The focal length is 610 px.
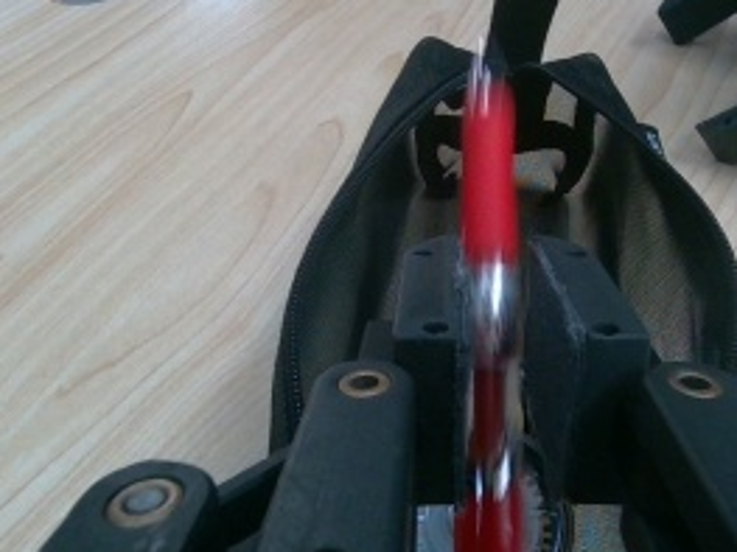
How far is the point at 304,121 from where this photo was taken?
250 mm

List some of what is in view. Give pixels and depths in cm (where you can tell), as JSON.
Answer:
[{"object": "thin red pen", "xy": [491, 172]}, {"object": "pouch", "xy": [687, 287], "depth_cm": 11.9}]

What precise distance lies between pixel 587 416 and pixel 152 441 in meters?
0.141

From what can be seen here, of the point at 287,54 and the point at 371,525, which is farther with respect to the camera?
the point at 287,54

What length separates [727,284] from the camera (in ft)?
0.348

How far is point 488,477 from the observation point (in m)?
0.088

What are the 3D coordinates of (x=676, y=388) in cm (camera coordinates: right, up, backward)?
(3.6, -1.3, -6.8)

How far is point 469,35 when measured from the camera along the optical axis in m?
0.276

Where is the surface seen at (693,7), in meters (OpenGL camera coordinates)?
(0.144, 0.119, -0.251)

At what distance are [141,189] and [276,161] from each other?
0.165ft

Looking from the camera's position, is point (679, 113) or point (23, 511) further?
point (679, 113)

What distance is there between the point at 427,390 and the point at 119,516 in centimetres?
3.7

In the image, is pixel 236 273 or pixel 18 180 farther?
pixel 18 180

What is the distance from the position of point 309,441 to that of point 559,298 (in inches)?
1.57

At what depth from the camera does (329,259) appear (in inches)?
4.08

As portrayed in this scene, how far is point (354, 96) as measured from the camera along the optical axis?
25.7 cm

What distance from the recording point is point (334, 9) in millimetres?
291

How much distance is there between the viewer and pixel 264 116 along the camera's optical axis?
0.253 meters
